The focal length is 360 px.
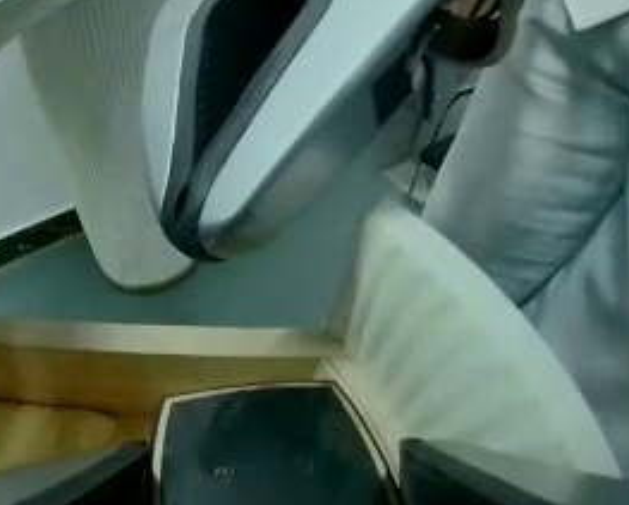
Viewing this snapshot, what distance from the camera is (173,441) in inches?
3.82

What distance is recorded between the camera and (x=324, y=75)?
0.302 ft

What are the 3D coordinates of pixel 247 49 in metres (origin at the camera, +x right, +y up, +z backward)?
(-0.023, 0.076, -0.122)

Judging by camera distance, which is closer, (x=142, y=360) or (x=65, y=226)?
(x=142, y=360)

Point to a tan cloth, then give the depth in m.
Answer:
[3,434], 0.156 m

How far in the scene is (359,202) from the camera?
48.97 inches

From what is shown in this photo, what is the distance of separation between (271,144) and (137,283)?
2.780 ft

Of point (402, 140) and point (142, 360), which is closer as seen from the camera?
point (142, 360)

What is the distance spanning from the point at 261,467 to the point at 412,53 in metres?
0.129

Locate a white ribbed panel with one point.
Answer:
(467, 338)

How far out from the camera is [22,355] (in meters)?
0.134

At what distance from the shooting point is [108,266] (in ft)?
2.590

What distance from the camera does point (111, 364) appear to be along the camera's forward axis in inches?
5.51

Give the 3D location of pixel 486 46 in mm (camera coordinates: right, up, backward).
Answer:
(61, 72, -113)

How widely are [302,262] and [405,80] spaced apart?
90.3 cm

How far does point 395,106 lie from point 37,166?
1026mm

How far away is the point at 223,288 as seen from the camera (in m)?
0.900

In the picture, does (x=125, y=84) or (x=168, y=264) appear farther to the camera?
(x=168, y=264)

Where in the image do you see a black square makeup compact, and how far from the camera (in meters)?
(269,487), 0.092 meters

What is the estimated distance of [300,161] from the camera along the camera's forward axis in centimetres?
9.4
